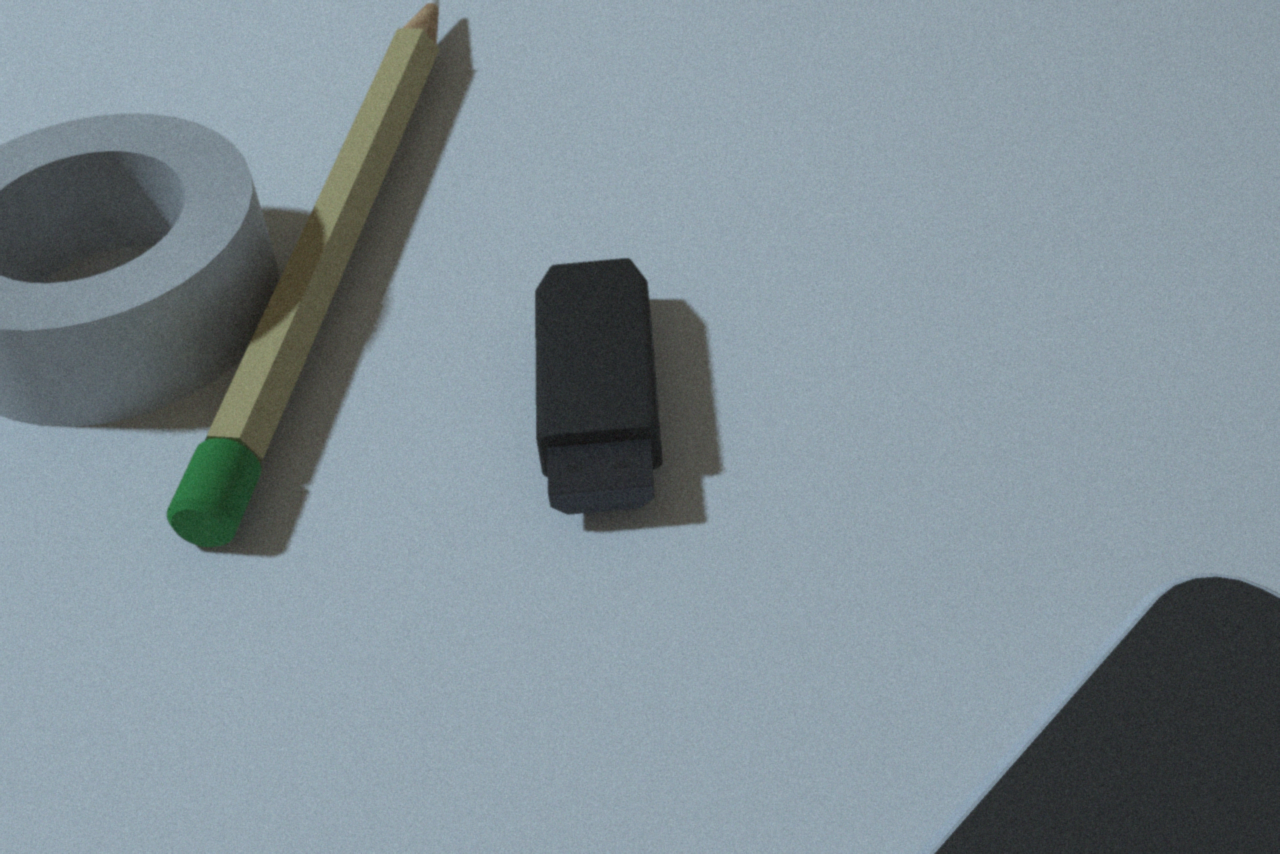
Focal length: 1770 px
Estimate depth: the plug at pixel [596, 387]. Tell me briefly. 244 mm, roughly.
Estimate the real-world distance between the plug at pixel [596, 387] and the pencil at pixel [302, 297]. Tell me briefly. Best guess: 50 mm.
In the actual world, pixel [1055, 826] is how far from pixel [741, 279]? Tell me briefly. Roughly 109 mm.
For this image, determine the depth of the pencil at pixel [302, 297]. Answer in a sentence. Its depth is about 263 mm.
Along the viewing direction, how far away is pixel [882, 126]? Answer in a sentence. The depth is 297 mm.
